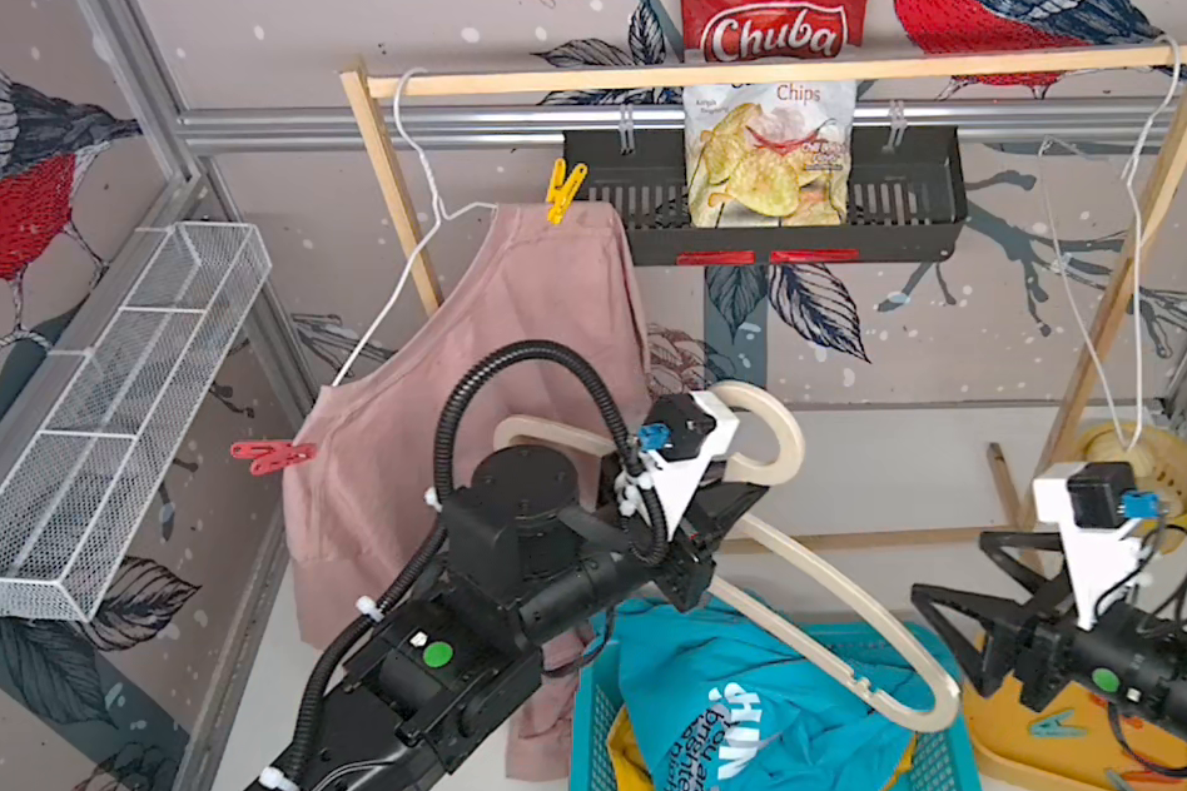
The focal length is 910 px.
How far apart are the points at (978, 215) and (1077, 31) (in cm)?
22.3
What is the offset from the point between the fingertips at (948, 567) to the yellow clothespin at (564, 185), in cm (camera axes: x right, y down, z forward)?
-28.6, -31.4, 16.4
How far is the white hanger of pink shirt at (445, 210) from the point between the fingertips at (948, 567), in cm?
45.0
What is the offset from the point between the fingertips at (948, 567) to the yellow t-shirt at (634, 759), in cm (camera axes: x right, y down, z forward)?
-23.2, 20.3, 24.3
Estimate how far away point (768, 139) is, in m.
0.871
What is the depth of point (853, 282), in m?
1.163
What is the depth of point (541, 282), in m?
0.802
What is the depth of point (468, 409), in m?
0.451
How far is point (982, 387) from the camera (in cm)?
126.1
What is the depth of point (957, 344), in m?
1.229
